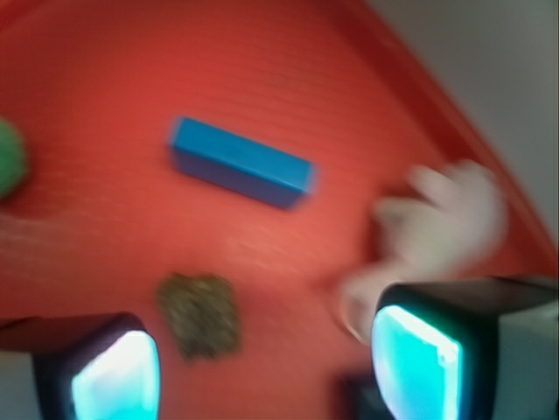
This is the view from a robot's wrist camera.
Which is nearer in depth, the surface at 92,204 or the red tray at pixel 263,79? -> surface at 92,204
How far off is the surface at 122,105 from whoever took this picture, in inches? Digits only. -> 5.7
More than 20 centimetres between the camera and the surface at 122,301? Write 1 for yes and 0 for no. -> 0
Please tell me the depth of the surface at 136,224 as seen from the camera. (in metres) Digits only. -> 0.134
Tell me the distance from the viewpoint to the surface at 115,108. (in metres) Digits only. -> 0.145
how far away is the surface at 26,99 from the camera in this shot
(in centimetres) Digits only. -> 14.0
